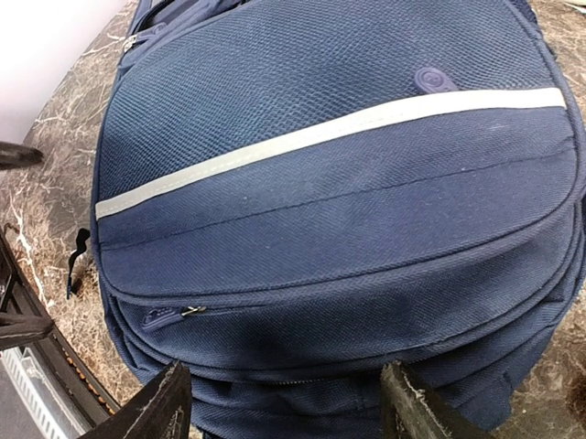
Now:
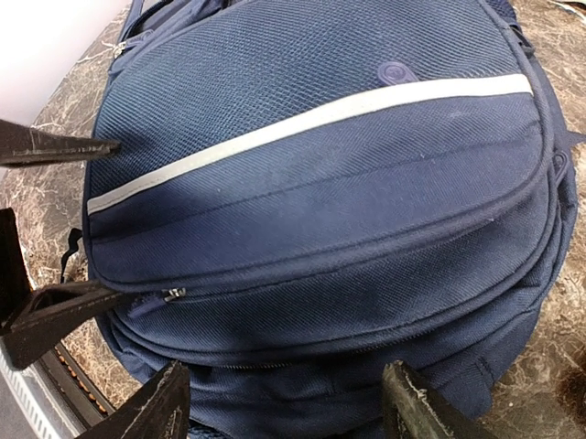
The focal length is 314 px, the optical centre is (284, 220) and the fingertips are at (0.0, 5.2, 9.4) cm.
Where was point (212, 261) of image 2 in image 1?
[240, 277]
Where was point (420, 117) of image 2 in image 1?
[461, 128]
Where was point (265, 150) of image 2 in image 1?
[298, 156]
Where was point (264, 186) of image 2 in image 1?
[295, 195]
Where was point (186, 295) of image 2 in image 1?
[206, 309]
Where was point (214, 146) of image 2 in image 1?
[239, 150]
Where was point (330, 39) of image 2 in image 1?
[363, 40]
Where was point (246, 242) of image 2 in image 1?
[278, 258]
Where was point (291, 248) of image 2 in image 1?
[327, 266]
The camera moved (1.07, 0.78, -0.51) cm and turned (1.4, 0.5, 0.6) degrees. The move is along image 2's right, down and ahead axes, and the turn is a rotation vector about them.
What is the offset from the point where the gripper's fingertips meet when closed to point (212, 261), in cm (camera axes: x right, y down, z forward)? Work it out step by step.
In image 1: (240, 277)
Lens distortion: small
Without the rotation = (240, 277) rotated by (-1.4, -0.5, -0.6) degrees = (238, 286)
Shift in x = 238 - 212 = 26 px
Pixels from centre = 238 - 284 = -46 px
Depth = (focal length · move right - pixels from centre · move ahead) / shift = (314 · 1.07 - (-46) · (-0.51)) / 26 = (335.98 - 23.46) / 26 = 312.52 / 26 = 12.0 cm
Right of the camera = (x - centre x) · depth / focal length = (212 - 284) · 12.0 / 314 = -2.8 cm
Down from the camera = (y - centre y) · depth / focal length = (261 - 220) · 12.0 / 314 = 1.6 cm
From the fingertips = (right, down, depth) - fingertips = (-2.8, 1.6, 12.0) - (0.0, 5.2, 9.4) = (-2.8, -3.6, 2.6) cm
Between the fingers? no
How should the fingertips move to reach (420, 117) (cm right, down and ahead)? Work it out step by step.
In image 1: (461, 128)
Lens distortion: too large to triangulate
Estimated depth ≈ 10.1 cm
Right of the camera ≈ 4.9 cm
Down from the camera ≈ -3.7 cm
From the fingertips = (right, down, depth) - fingertips = (4.9, -3.7, 10.1) - (0.0, 5.2, 9.4) = (4.9, -8.9, 0.7) cm
Between the fingers? no
